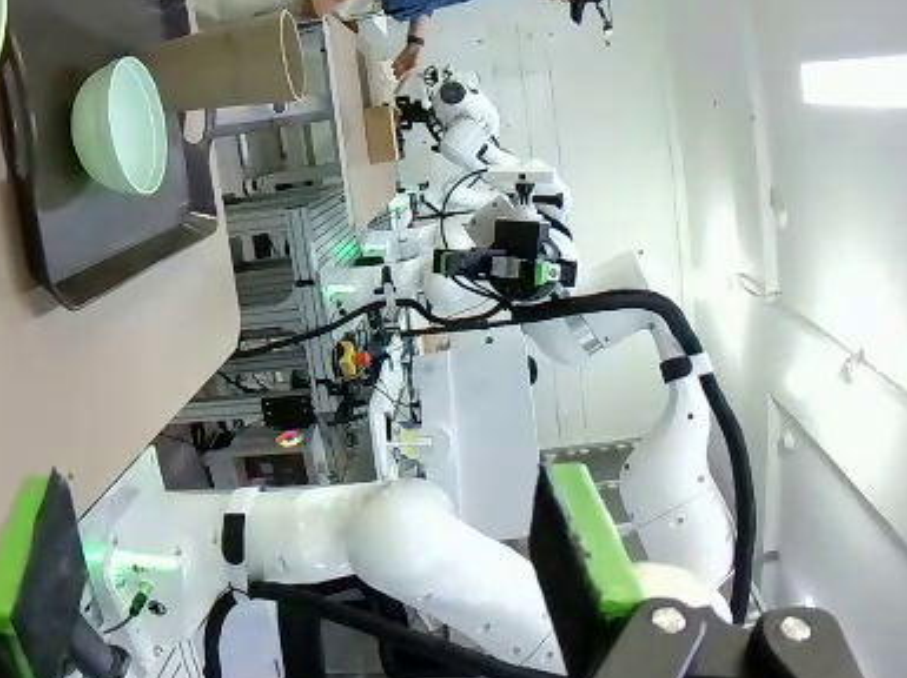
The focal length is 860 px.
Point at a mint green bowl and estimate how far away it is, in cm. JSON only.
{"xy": [116, 109], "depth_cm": 65.4}
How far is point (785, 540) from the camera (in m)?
3.89
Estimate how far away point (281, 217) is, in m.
2.51
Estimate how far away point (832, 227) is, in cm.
323.5
